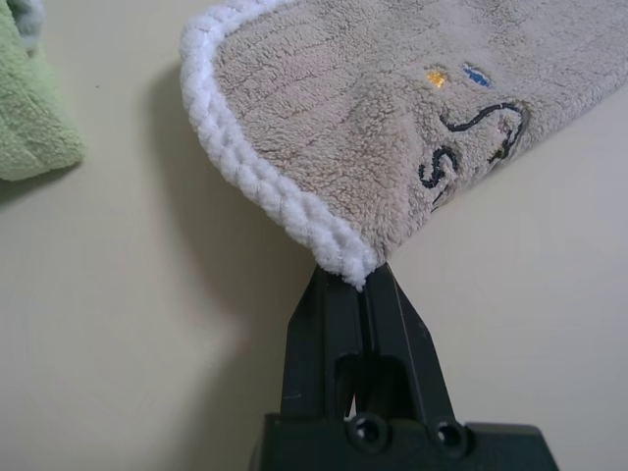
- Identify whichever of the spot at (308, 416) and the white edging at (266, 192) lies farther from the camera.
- The white edging at (266, 192).
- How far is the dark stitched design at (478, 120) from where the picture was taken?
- 11.8 centimeters.
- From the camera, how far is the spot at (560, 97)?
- 12.8 centimeters.
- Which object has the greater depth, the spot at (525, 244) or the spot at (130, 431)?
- The spot at (525, 244).
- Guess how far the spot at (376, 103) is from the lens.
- 11.7 centimeters.
